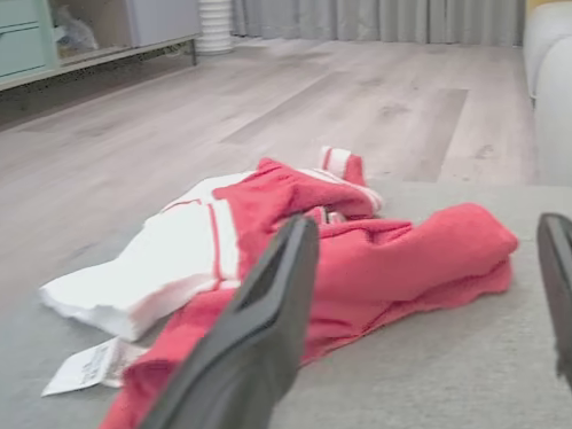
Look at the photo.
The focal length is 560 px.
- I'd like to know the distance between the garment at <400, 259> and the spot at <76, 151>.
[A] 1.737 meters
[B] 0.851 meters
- [A]
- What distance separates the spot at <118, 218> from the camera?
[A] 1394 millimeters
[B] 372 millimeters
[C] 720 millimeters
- [A]
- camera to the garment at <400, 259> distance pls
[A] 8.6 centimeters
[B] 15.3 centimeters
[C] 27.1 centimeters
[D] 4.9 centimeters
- [C]
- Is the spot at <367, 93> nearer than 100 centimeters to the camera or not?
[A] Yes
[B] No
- [B]
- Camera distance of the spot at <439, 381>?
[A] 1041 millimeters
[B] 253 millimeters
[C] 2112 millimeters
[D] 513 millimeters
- [B]
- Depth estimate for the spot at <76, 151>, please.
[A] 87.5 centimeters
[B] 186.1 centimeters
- [B]
